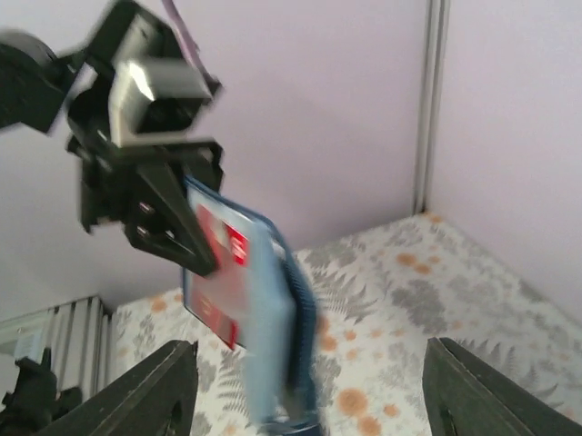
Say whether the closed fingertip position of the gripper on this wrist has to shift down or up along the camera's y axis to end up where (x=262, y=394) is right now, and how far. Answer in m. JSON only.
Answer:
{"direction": "down", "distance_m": 0.043}

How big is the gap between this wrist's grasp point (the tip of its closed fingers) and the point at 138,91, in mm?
187

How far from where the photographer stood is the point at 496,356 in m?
0.57

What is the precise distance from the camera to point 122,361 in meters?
0.64

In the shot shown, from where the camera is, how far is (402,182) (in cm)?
87.8

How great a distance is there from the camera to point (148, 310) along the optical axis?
0.73 m

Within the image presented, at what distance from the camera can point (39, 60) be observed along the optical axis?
279 mm

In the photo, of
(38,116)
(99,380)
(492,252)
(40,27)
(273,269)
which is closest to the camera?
(273,269)

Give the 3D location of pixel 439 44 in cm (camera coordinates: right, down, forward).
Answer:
(27.9, -32.6, 72.0)

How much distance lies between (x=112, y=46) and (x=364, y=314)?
54.1cm

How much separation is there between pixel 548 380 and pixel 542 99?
0.40 m

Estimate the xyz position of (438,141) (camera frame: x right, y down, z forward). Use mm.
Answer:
(313, -162, 814)

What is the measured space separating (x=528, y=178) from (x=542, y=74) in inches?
6.36

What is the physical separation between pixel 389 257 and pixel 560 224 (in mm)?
302

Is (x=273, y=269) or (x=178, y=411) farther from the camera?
(x=273, y=269)

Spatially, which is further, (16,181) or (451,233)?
(451,233)

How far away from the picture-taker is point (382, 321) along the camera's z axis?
64.8cm

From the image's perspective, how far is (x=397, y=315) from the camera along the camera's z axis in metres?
0.65

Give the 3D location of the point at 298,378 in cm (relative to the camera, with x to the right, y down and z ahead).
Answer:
(0.4, 6.9, 16.6)

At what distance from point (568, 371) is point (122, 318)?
2.393 feet

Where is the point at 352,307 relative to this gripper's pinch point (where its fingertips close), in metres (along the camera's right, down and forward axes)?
(0.103, 0.123, 0.586)

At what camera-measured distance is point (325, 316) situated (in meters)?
0.67

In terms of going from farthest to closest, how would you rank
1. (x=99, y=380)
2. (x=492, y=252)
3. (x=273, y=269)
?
(x=492, y=252) → (x=99, y=380) → (x=273, y=269)

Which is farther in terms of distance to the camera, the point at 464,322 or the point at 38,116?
the point at 464,322

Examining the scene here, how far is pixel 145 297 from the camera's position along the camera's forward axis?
2.644ft

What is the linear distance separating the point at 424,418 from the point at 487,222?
1.332ft

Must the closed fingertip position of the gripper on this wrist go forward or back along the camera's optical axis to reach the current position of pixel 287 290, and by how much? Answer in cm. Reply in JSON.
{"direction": "forward", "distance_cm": 7.6}
